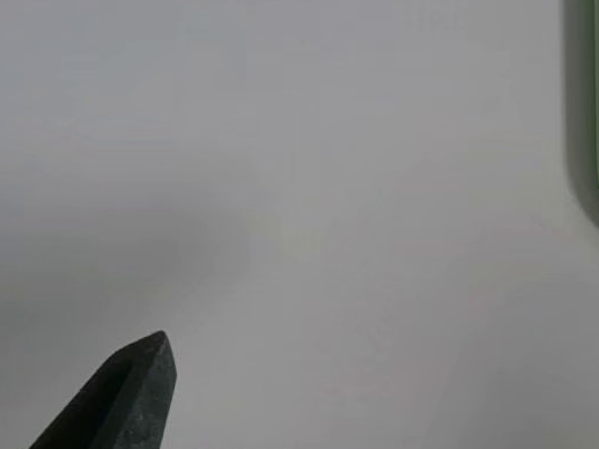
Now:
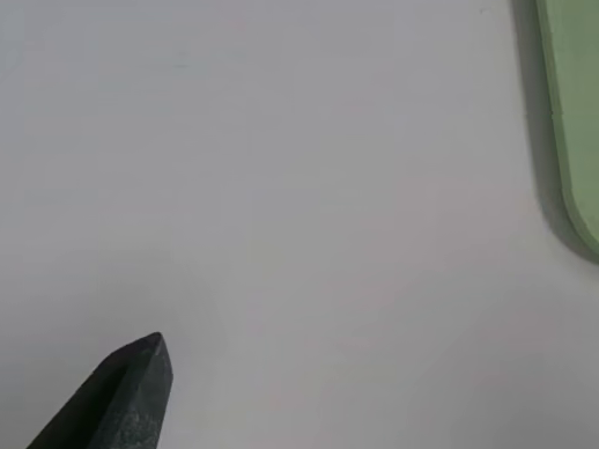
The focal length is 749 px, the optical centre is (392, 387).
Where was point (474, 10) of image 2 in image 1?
out of view
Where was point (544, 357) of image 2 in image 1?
[554, 346]
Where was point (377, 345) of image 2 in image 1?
[371, 322]
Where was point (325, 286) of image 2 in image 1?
[317, 249]
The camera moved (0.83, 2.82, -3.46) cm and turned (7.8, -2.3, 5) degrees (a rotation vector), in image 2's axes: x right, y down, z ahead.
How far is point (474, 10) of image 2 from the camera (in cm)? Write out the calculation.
Same point in image 1: out of view, so can't triangulate
Depth by eye ≈ 30.8 cm
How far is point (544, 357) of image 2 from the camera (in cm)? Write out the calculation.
Same point in image 1: (554, 346)
Lens distortion: small
Without the rotation = (554, 346) rotated by (-7.8, 2.3, -5) degrees = (586, 433)
Parallax in y = 433 − 357 = 76 px
Pixels from centre = 433 − 387 = 46 px
Depth = (focal length × move down − pixels from centre × move ahead) / parallax = (749 × 2.82 − 46 × (-3.46)) / 76 = (2112.18 − (-159.16)) / 76 = 2271.34 / 76 = 29.9 cm
